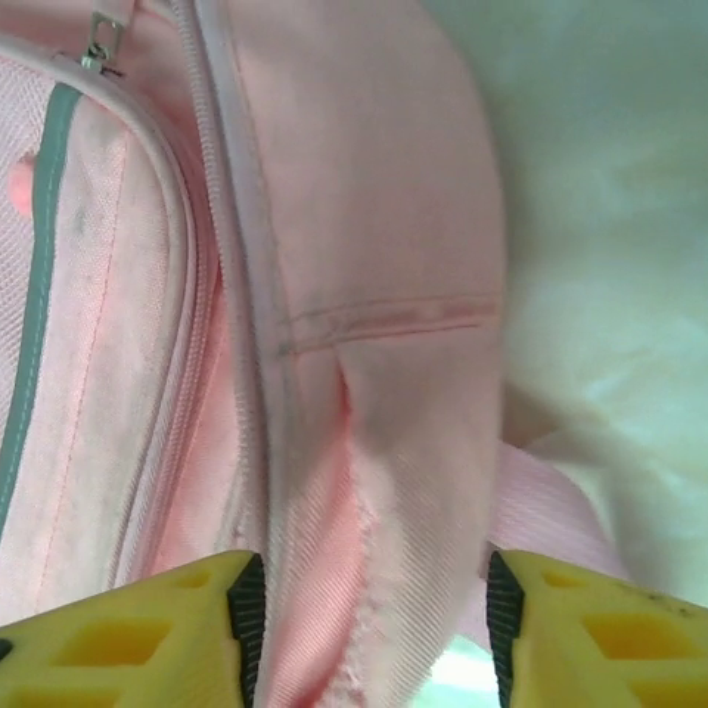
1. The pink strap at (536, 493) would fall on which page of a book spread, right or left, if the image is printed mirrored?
left
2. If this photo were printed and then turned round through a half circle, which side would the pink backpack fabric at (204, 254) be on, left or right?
right
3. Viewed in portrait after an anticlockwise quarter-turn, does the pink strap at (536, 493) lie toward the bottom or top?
top
